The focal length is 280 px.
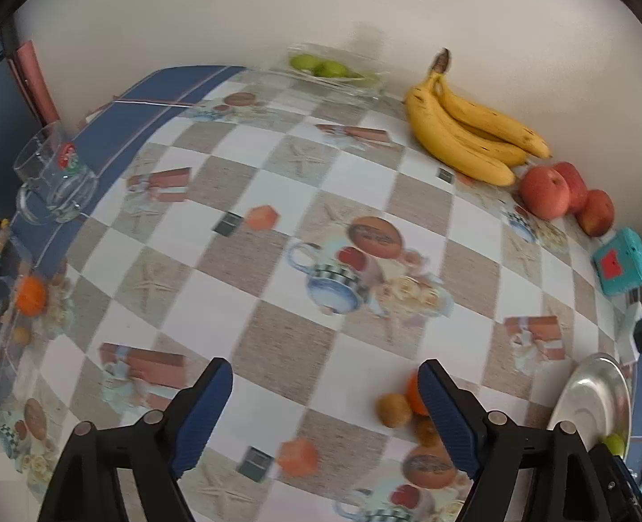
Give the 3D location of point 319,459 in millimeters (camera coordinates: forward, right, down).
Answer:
(155, -1, 137)

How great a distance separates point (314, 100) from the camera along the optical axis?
346 mm

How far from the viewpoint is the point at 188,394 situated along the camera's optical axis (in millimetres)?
78

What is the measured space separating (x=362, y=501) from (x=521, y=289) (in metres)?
0.244

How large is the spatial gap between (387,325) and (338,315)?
1.54 inches

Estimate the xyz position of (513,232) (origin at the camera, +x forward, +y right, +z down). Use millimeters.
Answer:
(256, 217, -37)

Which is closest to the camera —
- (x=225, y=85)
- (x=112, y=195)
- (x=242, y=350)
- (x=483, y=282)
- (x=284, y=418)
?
(x=284, y=418)

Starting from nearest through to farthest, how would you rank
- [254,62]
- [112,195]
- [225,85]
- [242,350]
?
[242,350] → [112,195] → [225,85] → [254,62]

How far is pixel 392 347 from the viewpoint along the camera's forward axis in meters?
0.198

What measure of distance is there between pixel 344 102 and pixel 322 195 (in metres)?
0.193

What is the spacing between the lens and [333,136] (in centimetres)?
29.9

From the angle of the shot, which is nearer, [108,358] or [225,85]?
[108,358]

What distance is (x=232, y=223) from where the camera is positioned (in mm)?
239

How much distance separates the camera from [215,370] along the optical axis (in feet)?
0.309

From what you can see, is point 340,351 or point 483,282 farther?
point 483,282

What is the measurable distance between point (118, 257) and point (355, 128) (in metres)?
0.307

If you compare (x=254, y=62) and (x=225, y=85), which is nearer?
(x=225, y=85)

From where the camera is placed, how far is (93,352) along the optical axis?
6.80 inches

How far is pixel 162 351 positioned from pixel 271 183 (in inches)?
7.17

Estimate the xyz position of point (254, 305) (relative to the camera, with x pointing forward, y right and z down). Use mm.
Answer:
(206, -52, 34)

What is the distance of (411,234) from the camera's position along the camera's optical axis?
0.243 m

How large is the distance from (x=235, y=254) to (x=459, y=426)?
0.205 m

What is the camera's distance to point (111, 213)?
0.241 meters
